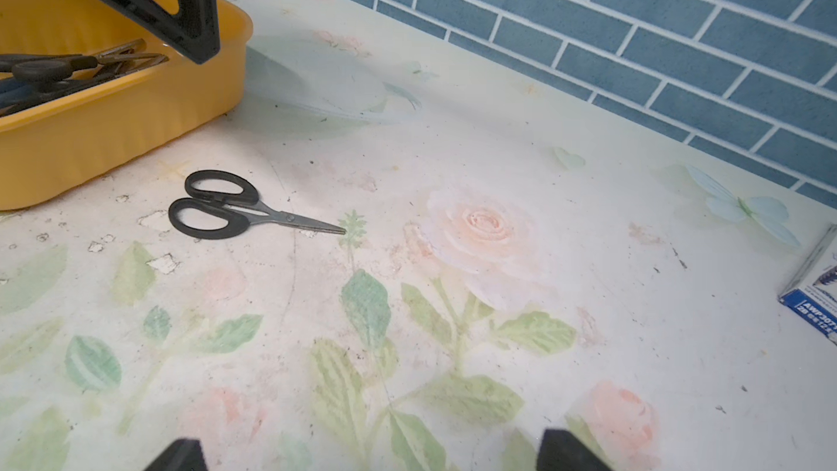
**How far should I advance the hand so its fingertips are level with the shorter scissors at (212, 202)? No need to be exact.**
Around 8 inches forward.

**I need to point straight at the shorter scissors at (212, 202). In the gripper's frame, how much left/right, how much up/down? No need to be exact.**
Go 4 inches left and 1 inch down.

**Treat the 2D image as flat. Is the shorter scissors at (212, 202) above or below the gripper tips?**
The shorter scissors at (212, 202) appears above the gripper tips in the 2D image.

